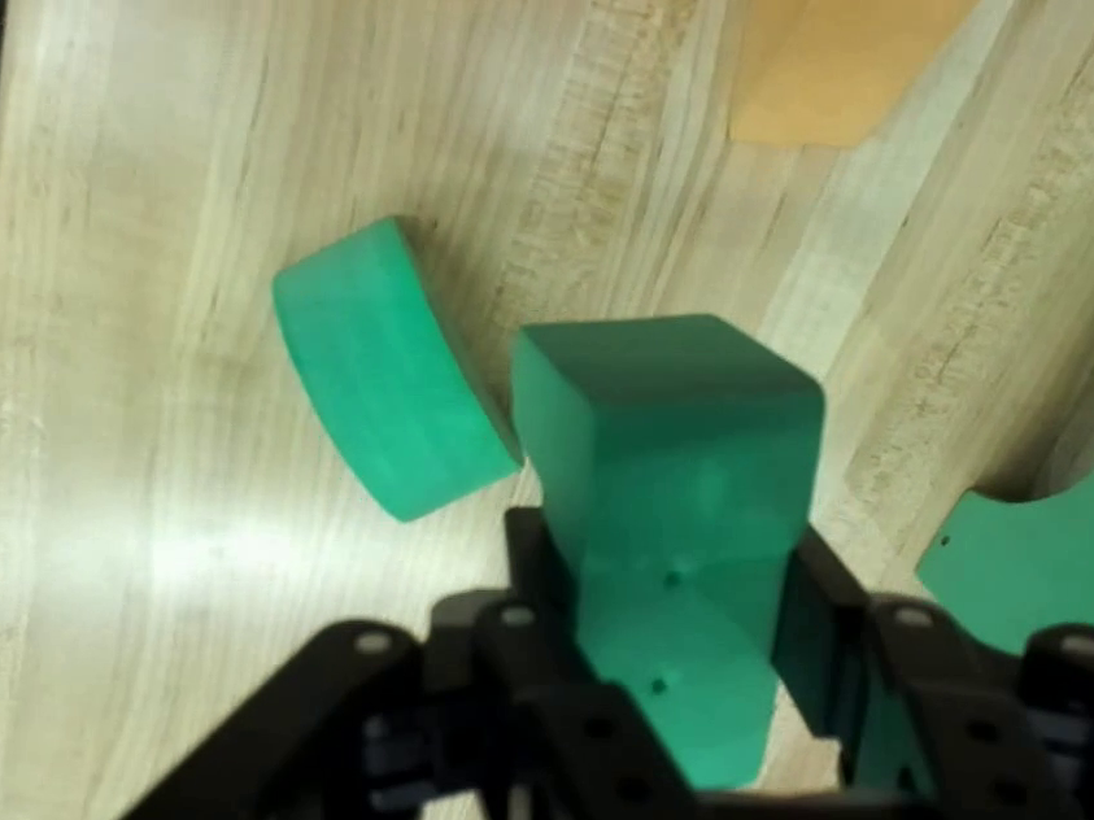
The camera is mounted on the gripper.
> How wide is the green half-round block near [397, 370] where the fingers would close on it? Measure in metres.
Around 0.038m, I'd say.
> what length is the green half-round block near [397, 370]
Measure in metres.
Probably 0.074m.
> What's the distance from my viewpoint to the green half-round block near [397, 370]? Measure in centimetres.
Estimated at 23.1cm.
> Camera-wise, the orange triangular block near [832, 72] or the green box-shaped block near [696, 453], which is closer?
Closer: the green box-shaped block
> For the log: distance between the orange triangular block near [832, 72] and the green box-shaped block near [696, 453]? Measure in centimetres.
Approximately 14.1cm.
